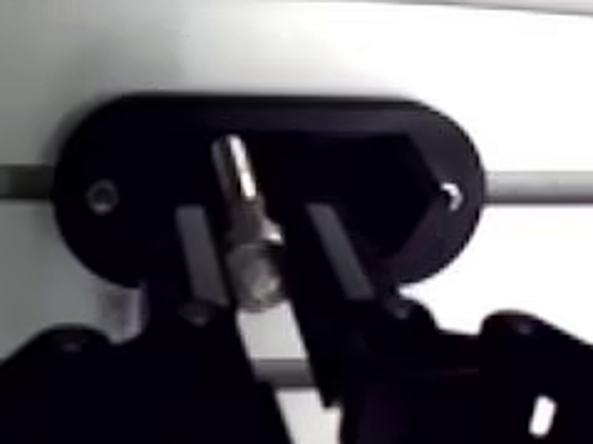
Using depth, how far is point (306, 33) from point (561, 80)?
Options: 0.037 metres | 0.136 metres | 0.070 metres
0.070 metres
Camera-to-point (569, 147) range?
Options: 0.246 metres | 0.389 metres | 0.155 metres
0.246 metres
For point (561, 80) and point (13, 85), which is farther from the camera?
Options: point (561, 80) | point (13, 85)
point (561, 80)
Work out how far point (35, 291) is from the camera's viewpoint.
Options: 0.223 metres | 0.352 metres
0.223 metres
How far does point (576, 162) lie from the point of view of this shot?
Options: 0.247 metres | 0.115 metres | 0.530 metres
0.247 metres
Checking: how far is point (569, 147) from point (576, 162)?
0.005 metres
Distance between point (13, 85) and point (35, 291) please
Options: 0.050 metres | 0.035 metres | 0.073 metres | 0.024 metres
0.050 metres
